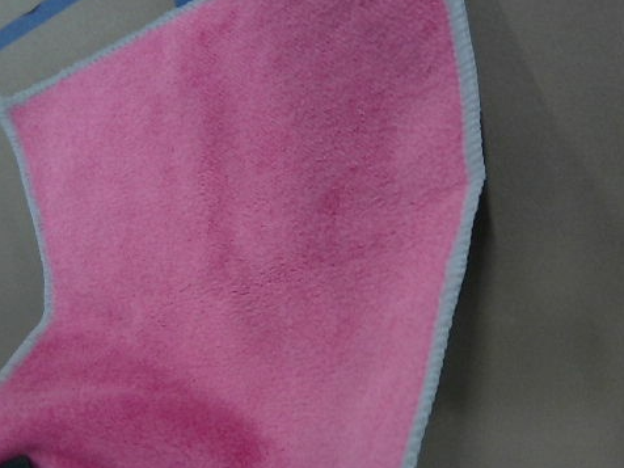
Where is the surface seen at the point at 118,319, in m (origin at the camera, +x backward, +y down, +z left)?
(-0.299, 0.042, 0.095)

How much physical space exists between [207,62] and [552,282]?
169 mm

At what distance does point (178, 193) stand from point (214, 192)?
2.0 centimetres

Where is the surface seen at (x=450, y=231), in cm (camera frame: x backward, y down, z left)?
(-21.4, -0.1, -4.9)

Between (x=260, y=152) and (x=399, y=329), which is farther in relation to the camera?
(x=260, y=152)

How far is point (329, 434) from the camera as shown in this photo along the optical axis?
222mm

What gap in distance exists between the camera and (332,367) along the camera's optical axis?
0.237 meters

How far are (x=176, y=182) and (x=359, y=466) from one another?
0.160 metres

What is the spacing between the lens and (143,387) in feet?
0.871

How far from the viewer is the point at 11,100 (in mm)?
330

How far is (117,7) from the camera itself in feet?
0.965

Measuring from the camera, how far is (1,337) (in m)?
0.354

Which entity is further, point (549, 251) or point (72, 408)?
point (72, 408)

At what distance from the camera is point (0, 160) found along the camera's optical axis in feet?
1.130

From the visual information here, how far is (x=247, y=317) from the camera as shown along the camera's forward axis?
0.258 metres

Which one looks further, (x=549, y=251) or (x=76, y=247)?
(x=76, y=247)

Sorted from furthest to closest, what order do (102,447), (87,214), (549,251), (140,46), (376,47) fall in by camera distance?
(87,214) → (140,46) → (102,447) → (376,47) → (549,251)

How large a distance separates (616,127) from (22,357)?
0.289m

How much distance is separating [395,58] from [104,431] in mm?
190

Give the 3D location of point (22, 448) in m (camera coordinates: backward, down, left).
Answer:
(-0.255, 0.091, 0.122)

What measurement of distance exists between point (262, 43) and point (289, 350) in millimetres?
127

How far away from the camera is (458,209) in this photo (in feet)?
0.702

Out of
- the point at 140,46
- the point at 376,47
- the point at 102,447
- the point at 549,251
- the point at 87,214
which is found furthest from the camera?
the point at 87,214
